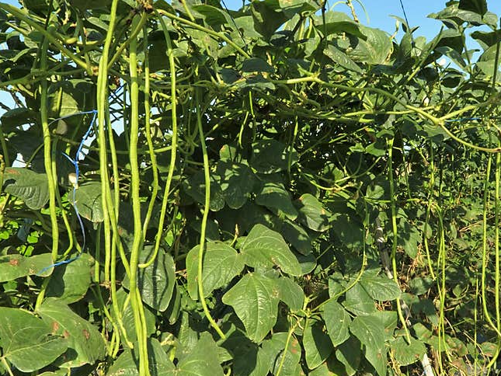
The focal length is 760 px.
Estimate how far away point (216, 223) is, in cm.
112.0
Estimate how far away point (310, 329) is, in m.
1.273
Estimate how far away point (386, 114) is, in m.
1.172
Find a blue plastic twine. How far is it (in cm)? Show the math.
Position in the image: (75, 186)
Opposite edges: (66, 262), (85, 112)
Size in pixels = sqrt((85 - 66)^2 + (262 - 112)^2) = 151 px
Real size: about 19.0 cm
Depth = focal length * real size / size in pixels = 760 * 19.0 / 151 = 95.6 cm
